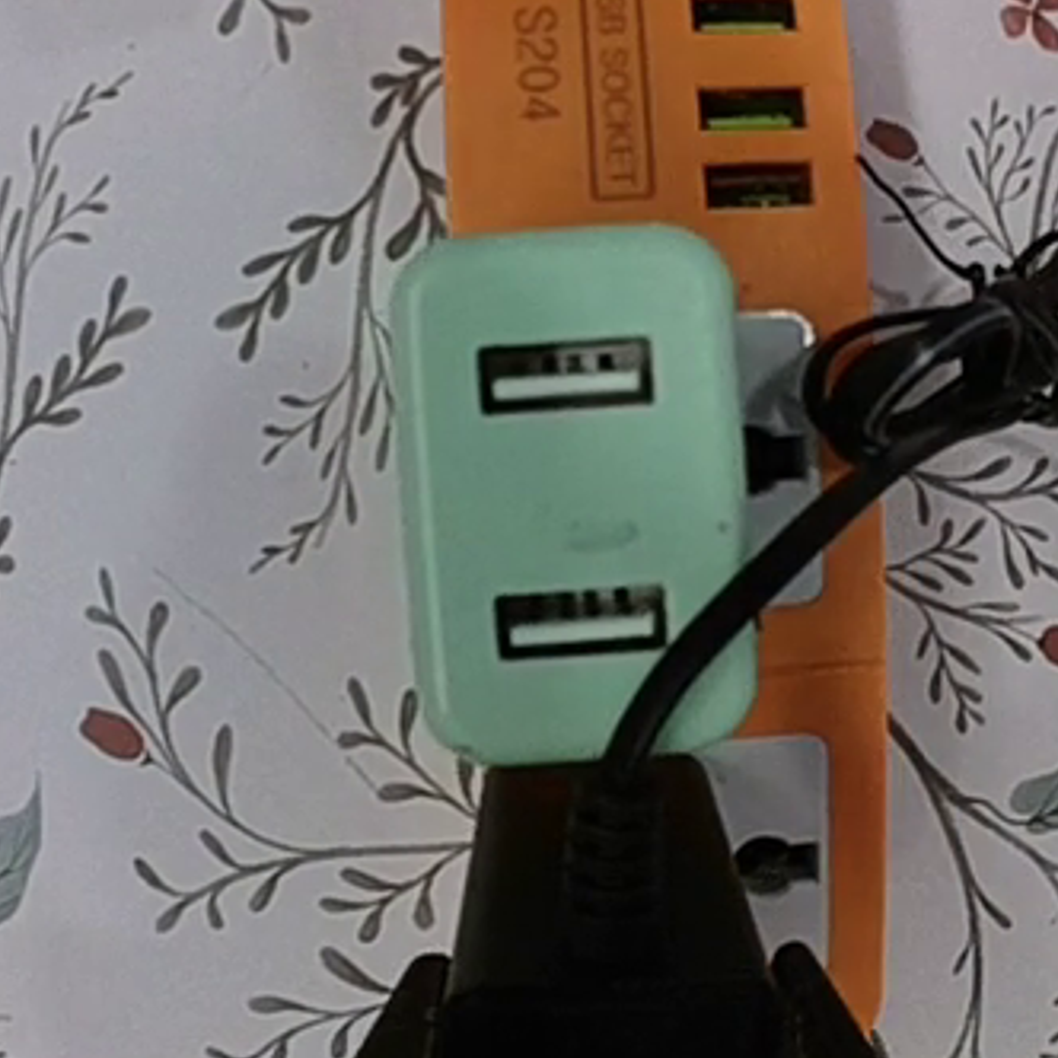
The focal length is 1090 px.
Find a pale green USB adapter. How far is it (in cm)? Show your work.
Position in the image: (568, 393)
Edge pixels: (559, 234), (587, 756)
Size in the image = sqrt((587 - 559)^2 + (756 - 234)^2) = 523 px
Real size: about 3.8 cm
Distance = focal length * real size / size in the image = 1090 * 3.8 / 523 = 7.9 cm
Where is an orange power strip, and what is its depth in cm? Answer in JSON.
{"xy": [645, 36], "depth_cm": 12.0}
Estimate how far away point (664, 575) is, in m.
0.077
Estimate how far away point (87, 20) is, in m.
0.150
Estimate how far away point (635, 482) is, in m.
0.077
